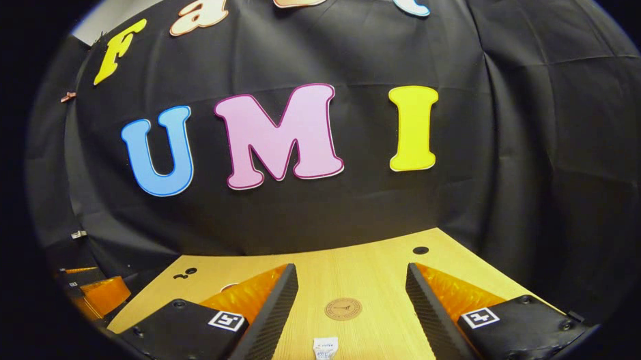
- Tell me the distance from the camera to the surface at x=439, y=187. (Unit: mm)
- 695 millimetres.
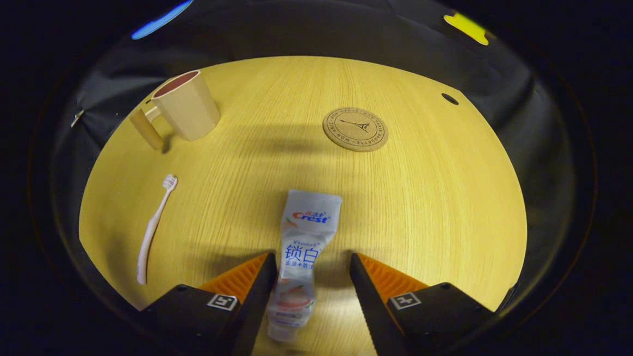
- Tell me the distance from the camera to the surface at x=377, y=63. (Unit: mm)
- 384 millimetres.
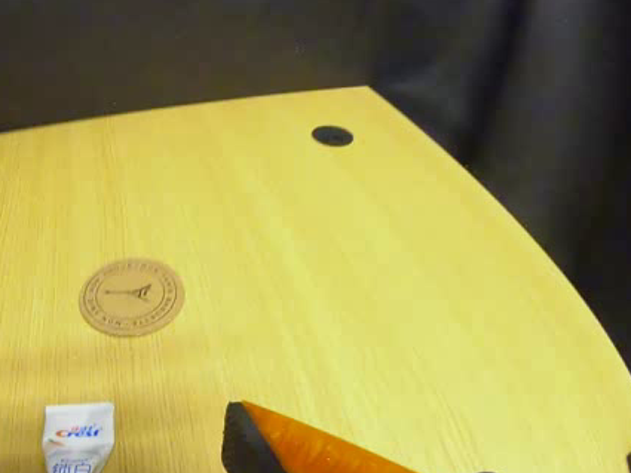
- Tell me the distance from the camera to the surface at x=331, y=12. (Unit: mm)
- 601 millimetres.
